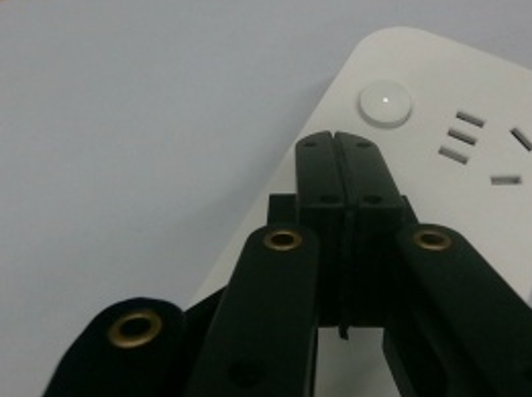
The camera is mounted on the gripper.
Horizontal move in the image needed to bring the power strip to the round button: left.
Vertical direction in the photo, the round button to the power strip: down.
